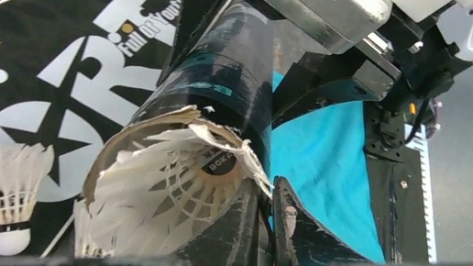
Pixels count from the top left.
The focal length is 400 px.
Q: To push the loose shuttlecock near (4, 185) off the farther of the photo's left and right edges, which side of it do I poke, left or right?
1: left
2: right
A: 1: left
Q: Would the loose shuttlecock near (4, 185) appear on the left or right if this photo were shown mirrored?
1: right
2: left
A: 1: right
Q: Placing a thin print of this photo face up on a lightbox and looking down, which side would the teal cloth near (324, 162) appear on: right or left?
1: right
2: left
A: 1: right
